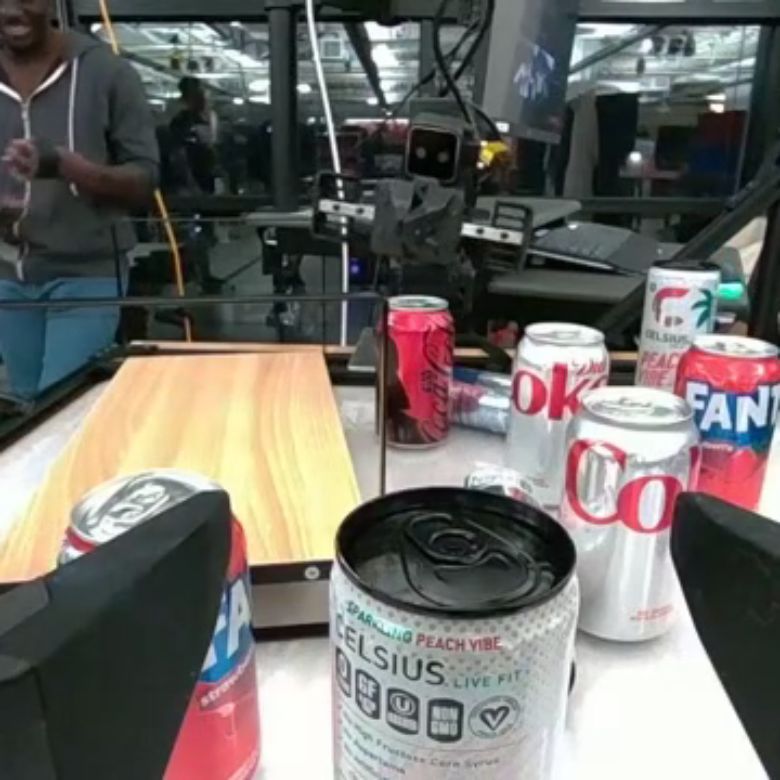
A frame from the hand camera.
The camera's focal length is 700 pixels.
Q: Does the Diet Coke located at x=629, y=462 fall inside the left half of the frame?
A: No
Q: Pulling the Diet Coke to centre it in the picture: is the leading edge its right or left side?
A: Left
